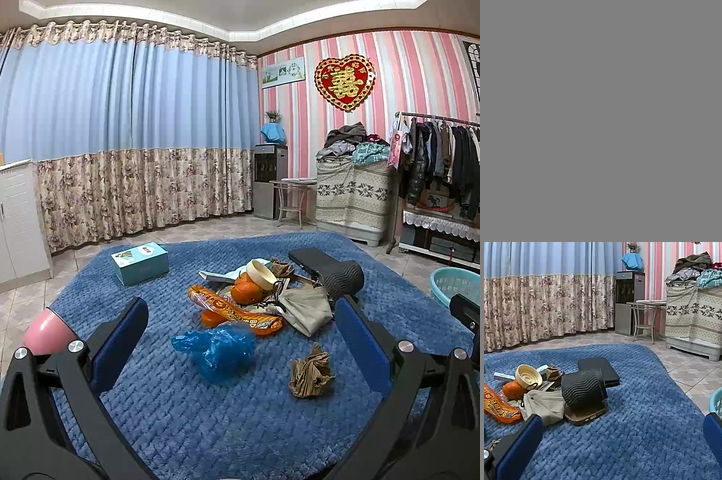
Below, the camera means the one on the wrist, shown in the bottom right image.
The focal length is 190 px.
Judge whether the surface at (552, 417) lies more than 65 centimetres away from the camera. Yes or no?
no

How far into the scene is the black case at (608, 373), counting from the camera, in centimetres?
45.1 centimetres

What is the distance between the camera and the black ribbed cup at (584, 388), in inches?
12.8 inches

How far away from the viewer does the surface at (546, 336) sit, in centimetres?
275.6 centimetres

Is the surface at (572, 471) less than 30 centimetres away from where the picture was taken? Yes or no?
yes

